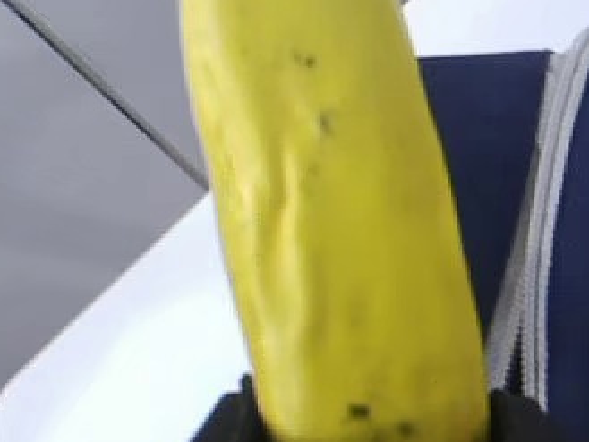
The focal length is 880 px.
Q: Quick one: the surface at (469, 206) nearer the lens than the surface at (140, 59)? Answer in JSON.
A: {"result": true}
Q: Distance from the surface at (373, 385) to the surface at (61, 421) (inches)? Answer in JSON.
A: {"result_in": 20.8}
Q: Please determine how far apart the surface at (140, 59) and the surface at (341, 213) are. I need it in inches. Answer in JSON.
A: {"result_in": 36.1}
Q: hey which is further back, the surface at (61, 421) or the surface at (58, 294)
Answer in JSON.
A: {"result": "surface at (58, 294)"}
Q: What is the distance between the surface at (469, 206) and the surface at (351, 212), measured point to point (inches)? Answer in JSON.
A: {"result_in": 3.8}
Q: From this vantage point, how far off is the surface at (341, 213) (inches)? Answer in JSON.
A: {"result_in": 4.0}
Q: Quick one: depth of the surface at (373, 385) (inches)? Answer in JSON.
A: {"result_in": 3.8}
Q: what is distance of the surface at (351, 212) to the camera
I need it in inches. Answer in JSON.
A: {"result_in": 4.0}
